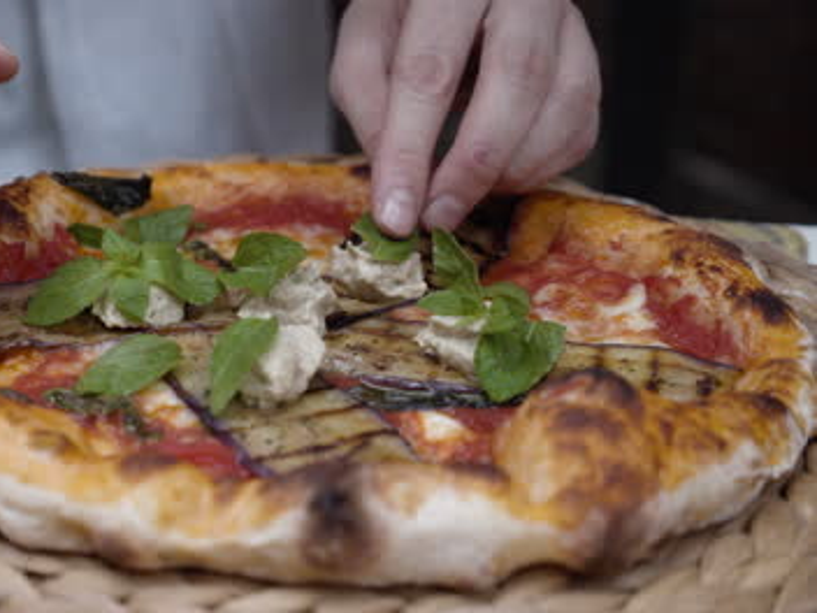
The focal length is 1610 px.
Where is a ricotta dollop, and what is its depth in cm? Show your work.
Position in the image: (377, 275)
Edge pixels: (330, 265), (428, 286)
Span in pixels = sqrt((428 - 330)^2 + (286 - 265)^2) = 100 px
Physical span: about 3.2 cm
Distance from the camera = focal length * physical span / span in pixels = 1610 * 3.2 / 100 = 51.5 cm
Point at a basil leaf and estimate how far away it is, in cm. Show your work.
Position in the image: (131, 365)
Edge pixels: (75, 388), (177, 347)
Span in pixels = sqrt((177 - 75)^2 + (388 - 347)^2) = 110 px
Physical span: about 3.0 cm
Distance from the camera = focal length * physical span / span in pixels = 1610 * 3.0 / 110 = 43.9 cm
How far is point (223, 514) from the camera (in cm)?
39.2
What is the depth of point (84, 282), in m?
0.482
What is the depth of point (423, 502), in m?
0.388
